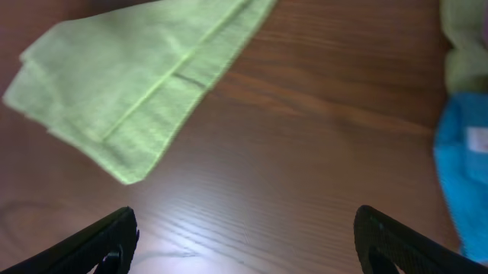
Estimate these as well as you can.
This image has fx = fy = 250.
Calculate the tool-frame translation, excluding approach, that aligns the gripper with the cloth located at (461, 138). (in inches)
7.7 in right, 0.8 in down
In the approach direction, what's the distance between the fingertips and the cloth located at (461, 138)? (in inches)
5.0 in
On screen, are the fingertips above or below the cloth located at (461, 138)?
below
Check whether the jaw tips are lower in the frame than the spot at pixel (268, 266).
no
